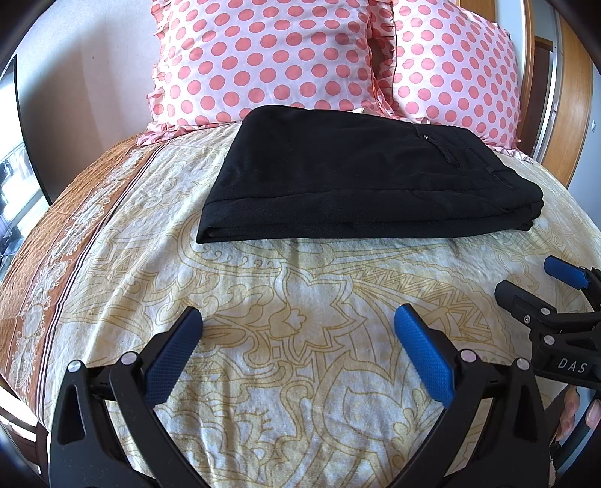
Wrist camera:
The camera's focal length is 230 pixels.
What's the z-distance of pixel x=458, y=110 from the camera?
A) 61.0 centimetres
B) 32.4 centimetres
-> B
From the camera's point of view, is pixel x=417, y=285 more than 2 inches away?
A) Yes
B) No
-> A
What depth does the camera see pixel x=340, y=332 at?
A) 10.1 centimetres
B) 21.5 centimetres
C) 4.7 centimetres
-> A
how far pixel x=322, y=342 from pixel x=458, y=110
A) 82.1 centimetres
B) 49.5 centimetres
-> B
